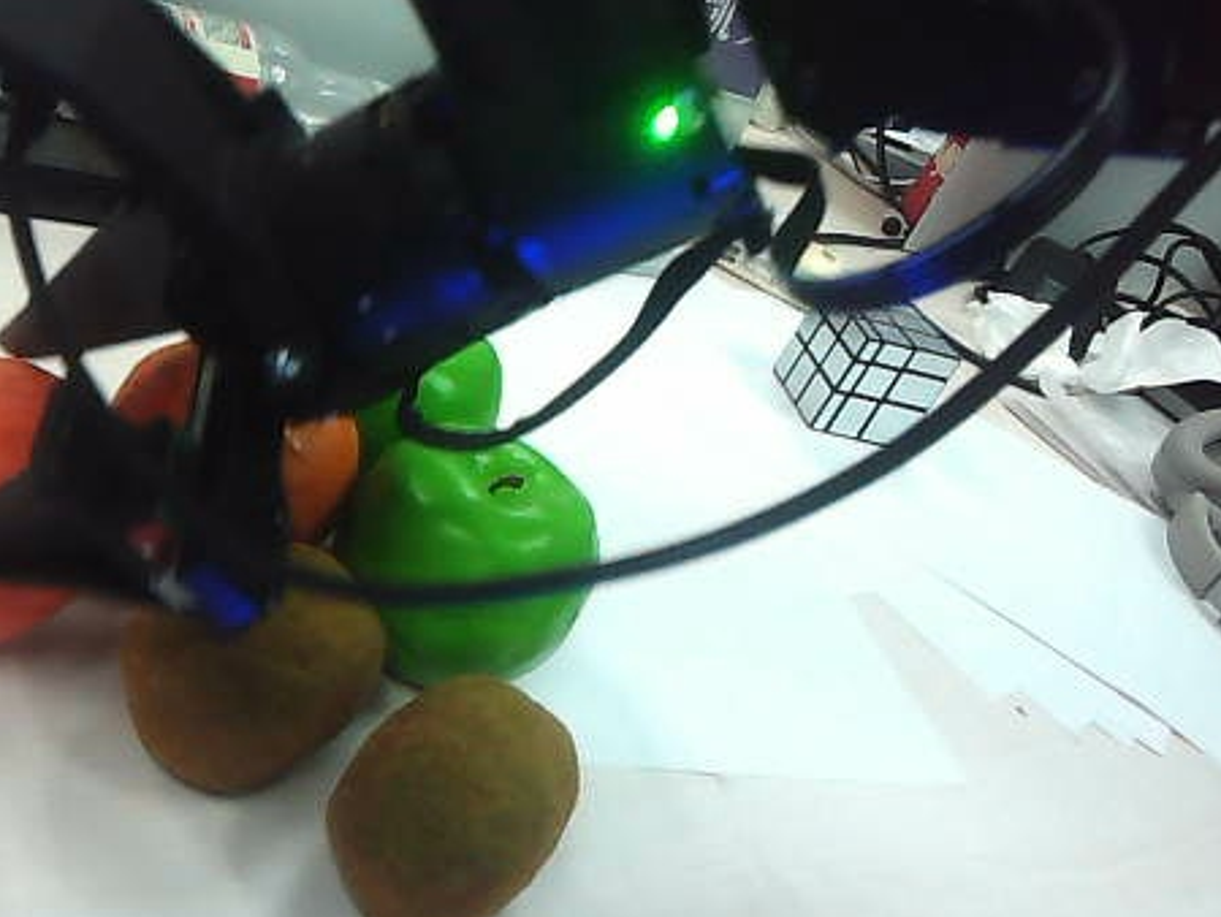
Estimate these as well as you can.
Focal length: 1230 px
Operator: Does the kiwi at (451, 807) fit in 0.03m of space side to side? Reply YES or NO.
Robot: NO.
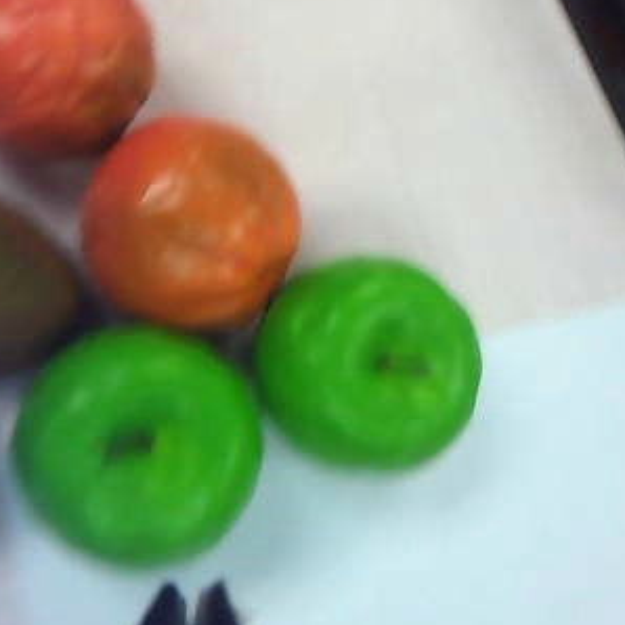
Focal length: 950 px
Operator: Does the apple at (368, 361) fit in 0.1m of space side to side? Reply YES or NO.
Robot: YES.
